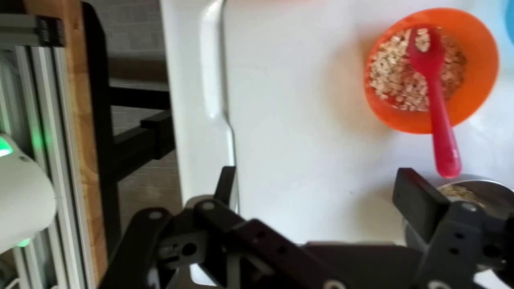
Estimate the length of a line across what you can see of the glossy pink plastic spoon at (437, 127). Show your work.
Real span ≈ 13.0 cm
Opposite edges: (425, 52), (445, 177)
Span in pixels = √((445 − 425)² + (177 − 52)²) = 127 px
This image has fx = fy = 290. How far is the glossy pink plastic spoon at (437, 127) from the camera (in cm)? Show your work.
Distance = focal length × real span ÷ span in pixels = 290 × 13.0 ÷ 127 = 29.7 cm
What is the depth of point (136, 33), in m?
1.280
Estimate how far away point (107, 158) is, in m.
0.534
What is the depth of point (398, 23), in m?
0.301
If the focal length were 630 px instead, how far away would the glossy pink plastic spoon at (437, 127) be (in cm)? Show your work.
Distance = focal length × real span ÷ span in pixels = 630 × 13.0 ÷ 127 = 64.5 cm
